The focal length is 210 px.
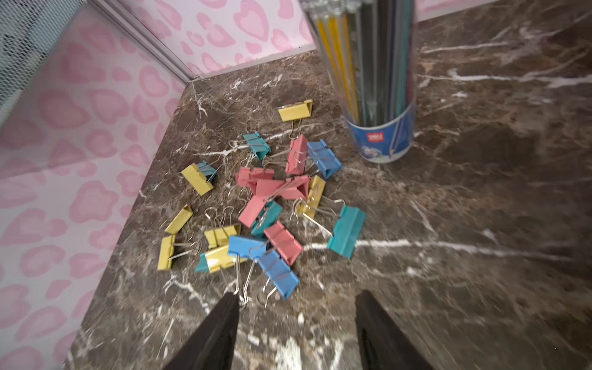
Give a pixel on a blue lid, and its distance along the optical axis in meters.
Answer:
(384, 141), 0.206 meters

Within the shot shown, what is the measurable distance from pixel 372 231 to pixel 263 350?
7.12 inches

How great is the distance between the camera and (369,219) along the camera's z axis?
0.768 feet

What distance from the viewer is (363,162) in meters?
0.26

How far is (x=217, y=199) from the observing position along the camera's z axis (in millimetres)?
362

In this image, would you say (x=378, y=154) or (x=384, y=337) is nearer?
(x=384, y=337)

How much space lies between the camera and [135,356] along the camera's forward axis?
32.9 centimetres

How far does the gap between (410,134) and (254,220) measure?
211mm

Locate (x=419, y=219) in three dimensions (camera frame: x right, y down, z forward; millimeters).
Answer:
(129, 32, 211)

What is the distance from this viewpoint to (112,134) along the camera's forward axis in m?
0.49

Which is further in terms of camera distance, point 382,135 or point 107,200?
point 107,200

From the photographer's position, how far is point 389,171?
9.48 inches

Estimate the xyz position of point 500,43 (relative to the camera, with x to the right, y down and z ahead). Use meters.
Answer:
(0.232, -0.148, 0.230)

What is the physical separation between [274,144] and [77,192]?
45.6cm

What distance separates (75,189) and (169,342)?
38.0 cm

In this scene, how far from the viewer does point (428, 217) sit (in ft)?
0.68

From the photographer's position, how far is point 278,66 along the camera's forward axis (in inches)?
15.97

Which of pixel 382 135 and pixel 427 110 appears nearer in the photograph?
pixel 382 135
